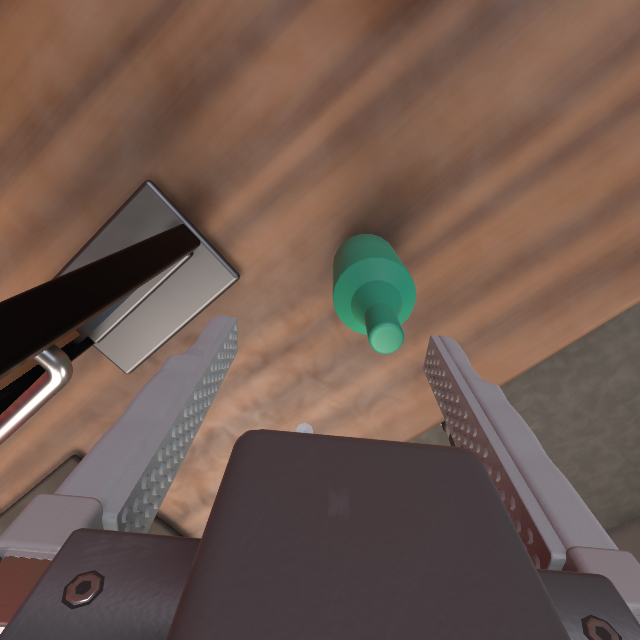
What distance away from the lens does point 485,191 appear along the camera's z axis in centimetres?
28.0

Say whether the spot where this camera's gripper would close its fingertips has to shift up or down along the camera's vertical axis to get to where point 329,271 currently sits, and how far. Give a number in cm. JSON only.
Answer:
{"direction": "up", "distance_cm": 4.8}

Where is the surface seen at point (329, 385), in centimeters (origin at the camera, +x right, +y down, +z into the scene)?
(0.8, 5.8, 34.6)

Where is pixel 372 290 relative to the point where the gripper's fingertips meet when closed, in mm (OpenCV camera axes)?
(22, -25, 34)

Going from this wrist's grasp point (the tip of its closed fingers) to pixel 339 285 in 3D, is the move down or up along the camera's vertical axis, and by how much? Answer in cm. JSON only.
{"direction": "up", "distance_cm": 3.0}

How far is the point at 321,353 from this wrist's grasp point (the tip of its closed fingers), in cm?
16.7

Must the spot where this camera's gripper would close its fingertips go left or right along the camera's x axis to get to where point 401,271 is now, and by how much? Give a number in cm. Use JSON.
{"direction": "right", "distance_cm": 4.0}

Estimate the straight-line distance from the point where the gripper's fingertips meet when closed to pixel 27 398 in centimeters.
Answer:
13.7

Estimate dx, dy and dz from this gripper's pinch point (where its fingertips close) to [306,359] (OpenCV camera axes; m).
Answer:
(-0.017, 0.024, 0.168)

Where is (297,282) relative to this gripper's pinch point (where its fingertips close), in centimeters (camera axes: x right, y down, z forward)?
(-2.3, -4.0, 14.2)

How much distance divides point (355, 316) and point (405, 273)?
3.7cm

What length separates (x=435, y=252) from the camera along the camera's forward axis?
0.977 feet

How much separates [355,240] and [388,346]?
4.50 inches

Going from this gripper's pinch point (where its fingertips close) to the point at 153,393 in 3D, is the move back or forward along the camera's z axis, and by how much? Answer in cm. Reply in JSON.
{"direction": "back", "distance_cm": 6.0}

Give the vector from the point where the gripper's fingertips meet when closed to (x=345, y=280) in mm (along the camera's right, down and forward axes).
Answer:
(9, -32, 49)

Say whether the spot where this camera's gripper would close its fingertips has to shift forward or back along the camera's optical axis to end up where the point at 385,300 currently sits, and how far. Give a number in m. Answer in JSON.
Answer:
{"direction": "forward", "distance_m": 0.027}

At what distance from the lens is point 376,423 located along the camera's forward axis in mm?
360

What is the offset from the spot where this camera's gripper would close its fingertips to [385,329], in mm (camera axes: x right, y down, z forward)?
(23, -6, 3)

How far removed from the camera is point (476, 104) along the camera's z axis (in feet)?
0.852

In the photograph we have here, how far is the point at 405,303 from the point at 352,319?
31 millimetres
